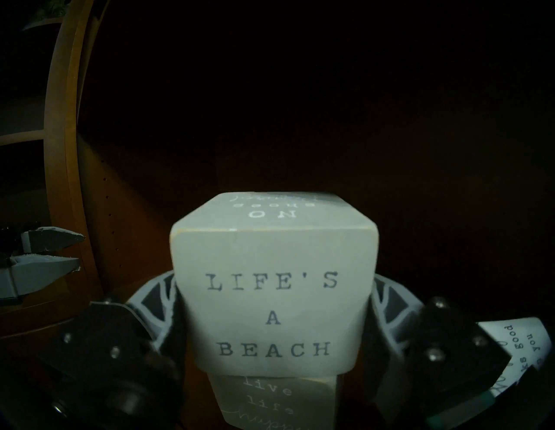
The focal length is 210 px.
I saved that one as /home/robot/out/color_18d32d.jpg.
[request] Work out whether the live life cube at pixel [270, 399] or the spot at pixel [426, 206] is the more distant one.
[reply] the spot at pixel [426, 206]
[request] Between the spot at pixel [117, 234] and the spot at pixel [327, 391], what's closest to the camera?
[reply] the spot at pixel [327, 391]
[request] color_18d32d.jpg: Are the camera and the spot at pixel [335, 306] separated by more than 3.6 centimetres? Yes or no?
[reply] yes
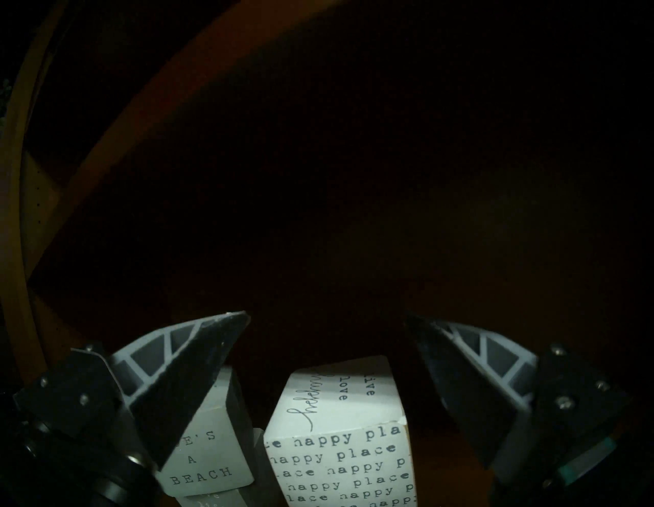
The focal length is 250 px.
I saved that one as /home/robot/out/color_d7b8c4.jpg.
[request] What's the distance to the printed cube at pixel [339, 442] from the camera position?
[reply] about 11.5 centimetres
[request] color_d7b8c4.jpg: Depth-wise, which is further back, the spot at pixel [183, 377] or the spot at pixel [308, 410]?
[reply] the spot at pixel [308, 410]
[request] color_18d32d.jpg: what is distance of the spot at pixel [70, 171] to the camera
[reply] about 28.6 centimetres
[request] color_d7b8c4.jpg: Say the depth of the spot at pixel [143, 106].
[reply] about 6.4 centimetres
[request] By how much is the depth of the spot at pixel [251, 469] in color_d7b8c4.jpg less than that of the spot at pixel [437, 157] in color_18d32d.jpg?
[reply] 5.4 centimetres
